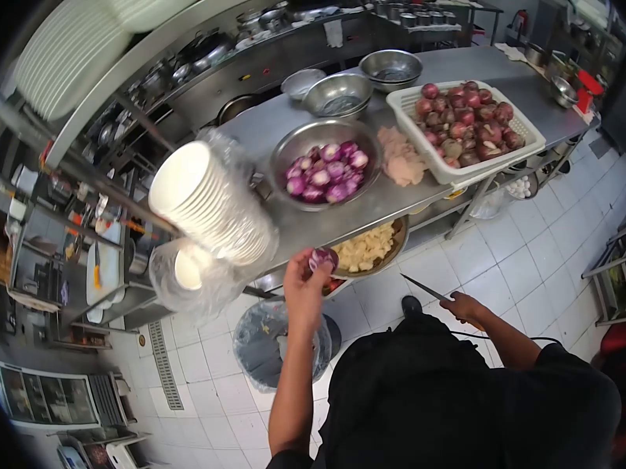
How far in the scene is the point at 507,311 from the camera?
106.3cm

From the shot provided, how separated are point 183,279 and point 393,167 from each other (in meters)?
0.623

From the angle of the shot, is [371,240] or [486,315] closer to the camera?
[486,315]

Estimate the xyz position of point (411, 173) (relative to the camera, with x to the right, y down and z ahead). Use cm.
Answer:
(25.7, -16.3, 57.9)

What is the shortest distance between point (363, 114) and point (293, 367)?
28.81 inches

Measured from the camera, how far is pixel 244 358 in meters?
0.852

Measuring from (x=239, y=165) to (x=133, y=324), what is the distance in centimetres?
215.8

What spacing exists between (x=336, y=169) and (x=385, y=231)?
362mm

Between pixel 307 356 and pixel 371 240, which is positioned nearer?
pixel 307 356

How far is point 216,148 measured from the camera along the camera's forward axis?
0.370m

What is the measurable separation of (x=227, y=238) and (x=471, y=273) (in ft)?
4.538

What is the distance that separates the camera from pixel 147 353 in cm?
150.4

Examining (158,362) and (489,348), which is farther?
(158,362)

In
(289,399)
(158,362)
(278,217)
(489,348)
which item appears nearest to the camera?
(289,399)

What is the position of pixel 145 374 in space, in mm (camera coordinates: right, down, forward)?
(-1465, 1179, 1411)

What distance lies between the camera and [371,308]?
1.299 meters

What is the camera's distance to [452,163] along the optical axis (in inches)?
17.58

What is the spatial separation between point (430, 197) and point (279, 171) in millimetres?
410

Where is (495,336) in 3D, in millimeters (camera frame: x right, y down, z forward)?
(378, 214, 359)

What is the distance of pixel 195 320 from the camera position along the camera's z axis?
0.483m

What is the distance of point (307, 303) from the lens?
0.356m

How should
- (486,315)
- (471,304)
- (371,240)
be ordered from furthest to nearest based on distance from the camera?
(371,240) > (471,304) > (486,315)

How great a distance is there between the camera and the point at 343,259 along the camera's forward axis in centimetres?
83.4
